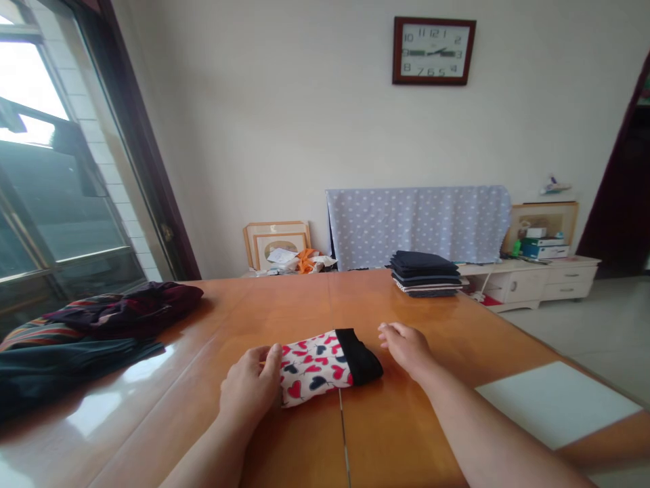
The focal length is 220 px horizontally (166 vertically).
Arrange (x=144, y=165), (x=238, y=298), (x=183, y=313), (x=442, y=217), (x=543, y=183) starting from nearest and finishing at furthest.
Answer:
(x=183, y=313), (x=238, y=298), (x=144, y=165), (x=442, y=217), (x=543, y=183)

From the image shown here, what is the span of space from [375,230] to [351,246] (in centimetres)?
22.1

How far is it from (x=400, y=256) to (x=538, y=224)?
210.7cm

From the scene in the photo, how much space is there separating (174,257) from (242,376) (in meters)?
1.489

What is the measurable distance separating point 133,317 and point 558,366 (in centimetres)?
95.8

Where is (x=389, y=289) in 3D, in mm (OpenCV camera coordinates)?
(243, 223, 780)

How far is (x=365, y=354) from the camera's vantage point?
375 mm

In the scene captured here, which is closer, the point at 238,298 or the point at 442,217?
the point at 238,298

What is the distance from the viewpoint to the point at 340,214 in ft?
4.641

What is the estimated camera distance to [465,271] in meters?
1.504

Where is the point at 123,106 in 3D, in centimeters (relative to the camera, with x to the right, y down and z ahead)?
(-97.7, -89.4, 119.7)

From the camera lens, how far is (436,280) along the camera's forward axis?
64.8 centimetres

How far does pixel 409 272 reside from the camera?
649 mm

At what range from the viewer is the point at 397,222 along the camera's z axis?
1.493 metres

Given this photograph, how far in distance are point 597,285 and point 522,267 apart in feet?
2.878

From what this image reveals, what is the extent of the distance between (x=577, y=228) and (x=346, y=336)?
9.306 ft

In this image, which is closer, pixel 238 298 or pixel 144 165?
pixel 238 298

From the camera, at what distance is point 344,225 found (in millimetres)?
1459

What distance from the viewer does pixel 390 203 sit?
57.48 inches

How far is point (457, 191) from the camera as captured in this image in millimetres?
1443

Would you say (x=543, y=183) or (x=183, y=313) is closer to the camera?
(x=183, y=313)

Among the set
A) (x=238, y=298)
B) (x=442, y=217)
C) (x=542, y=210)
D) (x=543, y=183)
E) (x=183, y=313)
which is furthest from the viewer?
(x=542, y=210)

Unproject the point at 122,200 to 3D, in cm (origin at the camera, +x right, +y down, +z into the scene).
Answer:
(-123.4, -35.2, 146.5)
